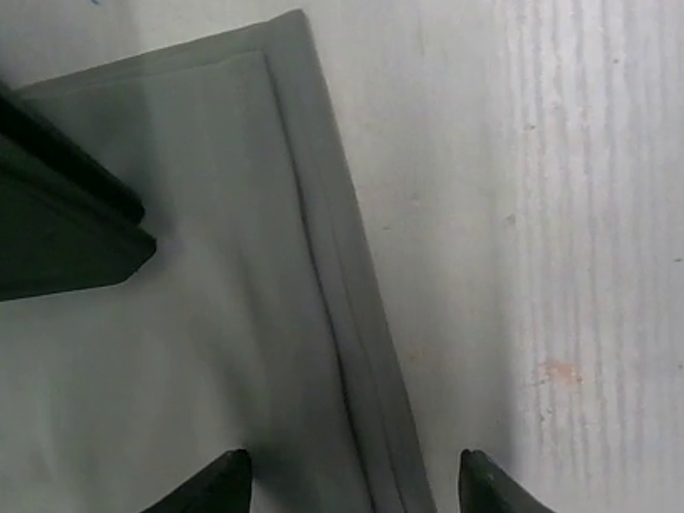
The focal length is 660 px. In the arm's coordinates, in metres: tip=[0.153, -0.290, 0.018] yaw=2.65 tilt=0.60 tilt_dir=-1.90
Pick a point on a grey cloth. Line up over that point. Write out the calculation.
Grey cloth: pixel (56, 413)
Spot straight below the gripper: (362, 446)
Error right in the picture ≈ -0.076 m
Error up in the picture ≈ 0.005 m
Picture right, in the arm's axes = (cos(yaw), sin(yaw)) = (cos(2.65), sin(2.65)) = (-0.882, 0.472)
Picture up, in the arm's axes = (-sin(yaw), cos(yaw)) = (-0.472, -0.882)
Move = error right * picture right + error up * picture up = -0.076 * (-0.882, 0.472) + 0.005 * (-0.472, -0.882) = (0.065, -0.040) m
Goal = tip + move = (0.153, -0.290) + (0.065, -0.040) = (0.218, -0.330) m
Distance to move = sqrt(0.065^2 + (-0.040)^2) = 0.076 m
Lined up to begin with (within 0.02 m)? 0.076 >= 0.02, so no
